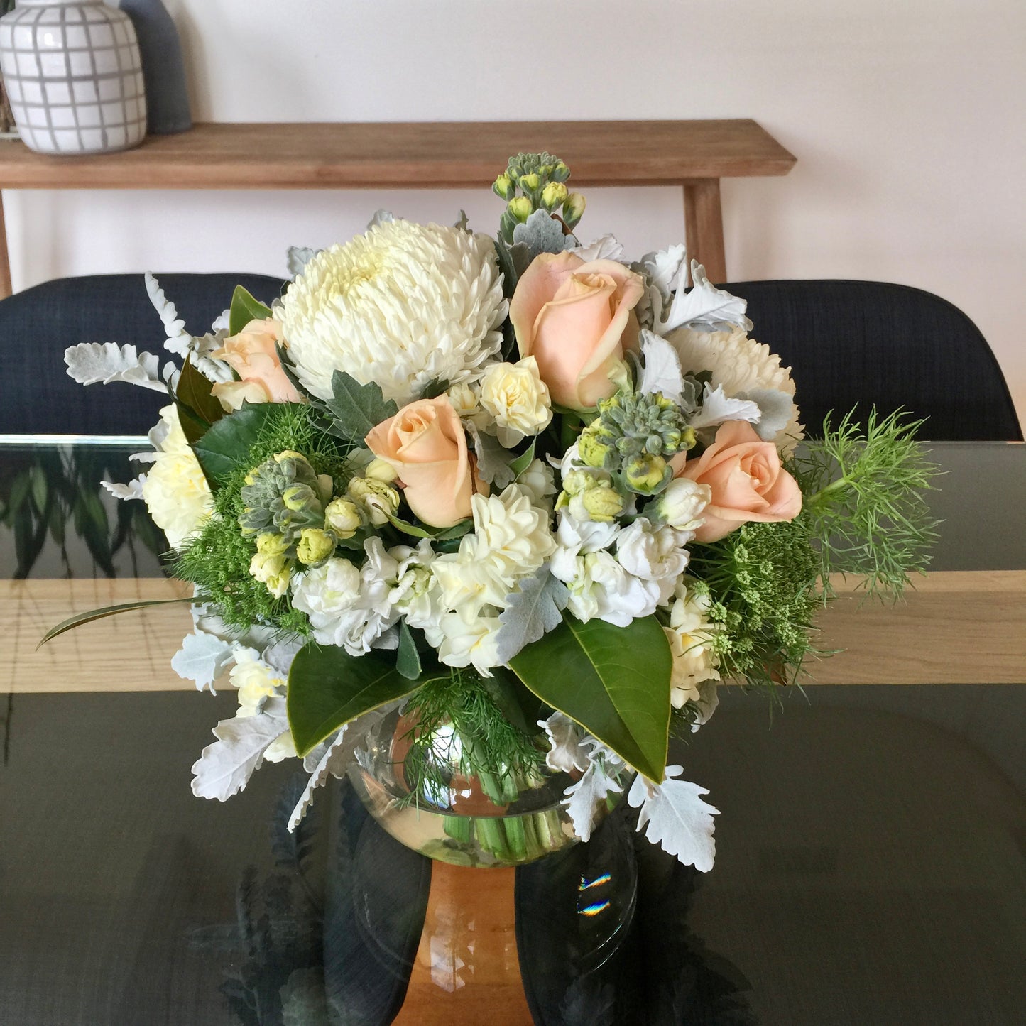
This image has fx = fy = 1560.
Does the peach rose bud seen at (576,324) have a width larger than 0.8 inches?
A. Yes
B. No
Answer:
A.
Jaw opening for the green magnolia leaf seen at (606,684)?
A. 2.2 inches
B. 1.3 inches
C. 0.8 inches
D. 3.5 inches
Answer:
A.
Does the flower arrangement surpass 22 inches in width?
A. Yes
B. No
Answer:
B.
How far from the camera would you say the flower arrangement is?
A. 25.3 inches
B. 44.0 inches
C. 76.8 inches
Answer:
A.
Which lies at the greater depth: the clear glass bowl vase seen at (459,800) or the peach rose bud seen at (576,324)?
A. the peach rose bud
B. the clear glass bowl vase
Answer:
B.
